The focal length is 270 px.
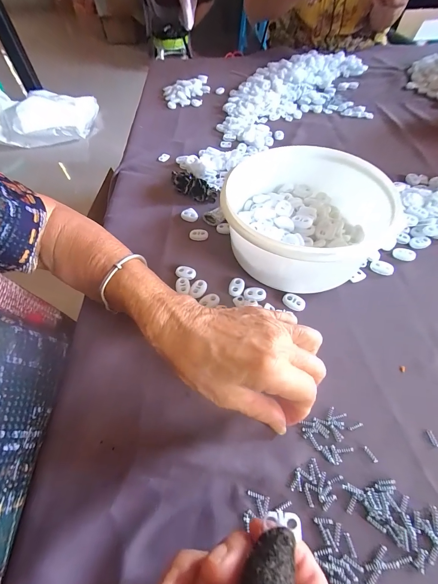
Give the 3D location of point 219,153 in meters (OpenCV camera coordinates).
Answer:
(0.001, -0.212, 0.417)

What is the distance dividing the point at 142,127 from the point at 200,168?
21.3 centimetres

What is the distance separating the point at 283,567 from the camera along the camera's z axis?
0.395 ft

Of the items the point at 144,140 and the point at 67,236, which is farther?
the point at 144,140

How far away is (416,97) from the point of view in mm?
518

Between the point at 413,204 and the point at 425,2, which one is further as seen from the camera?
the point at 425,2

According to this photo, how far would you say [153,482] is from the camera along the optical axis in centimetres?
19.0

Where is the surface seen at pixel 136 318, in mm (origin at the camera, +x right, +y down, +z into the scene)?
(-60, 19, 198)

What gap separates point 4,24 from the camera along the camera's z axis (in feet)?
4.724

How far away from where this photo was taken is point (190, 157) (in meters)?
0.412

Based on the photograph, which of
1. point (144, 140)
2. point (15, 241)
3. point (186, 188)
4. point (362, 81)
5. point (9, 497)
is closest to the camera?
point (9, 497)

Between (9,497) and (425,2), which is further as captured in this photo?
(425,2)

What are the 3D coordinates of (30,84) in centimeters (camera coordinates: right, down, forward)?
(-113.9, -125.4, 163.7)

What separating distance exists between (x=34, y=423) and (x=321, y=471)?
0.212m

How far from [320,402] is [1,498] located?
228 millimetres

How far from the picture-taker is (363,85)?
0.560m

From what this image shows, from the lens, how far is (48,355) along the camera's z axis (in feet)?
0.742

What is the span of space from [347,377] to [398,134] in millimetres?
442

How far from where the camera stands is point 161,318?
191 millimetres

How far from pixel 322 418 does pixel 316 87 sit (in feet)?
2.072

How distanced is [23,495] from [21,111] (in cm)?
201.3

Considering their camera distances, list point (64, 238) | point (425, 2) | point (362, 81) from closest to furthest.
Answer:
point (64, 238)
point (362, 81)
point (425, 2)

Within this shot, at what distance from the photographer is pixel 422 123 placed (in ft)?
1.518
